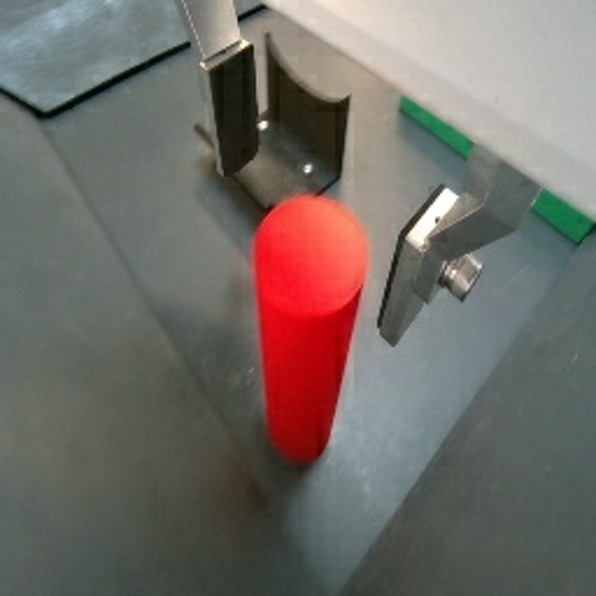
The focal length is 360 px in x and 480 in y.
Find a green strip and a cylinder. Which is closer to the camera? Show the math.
Green strip: pixel (552, 210), depth ≈ 36.3 cm
Cylinder: pixel (308, 252), depth ≈ 15.6 cm
Compare the depths: 15.6 < 36.3
Closer to the camera: cylinder
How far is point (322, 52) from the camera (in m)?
0.512
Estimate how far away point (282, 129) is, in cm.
42.0
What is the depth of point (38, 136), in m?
0.399
